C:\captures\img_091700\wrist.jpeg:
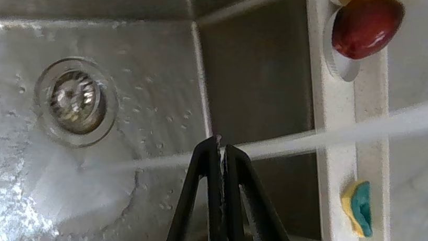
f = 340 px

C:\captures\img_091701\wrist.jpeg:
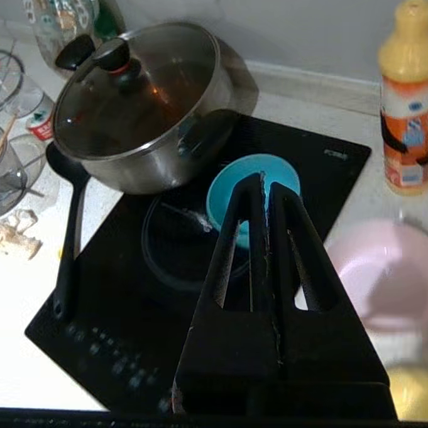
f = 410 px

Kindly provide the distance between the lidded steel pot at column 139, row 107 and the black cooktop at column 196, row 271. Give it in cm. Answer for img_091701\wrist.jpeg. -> 24.4 centimeters
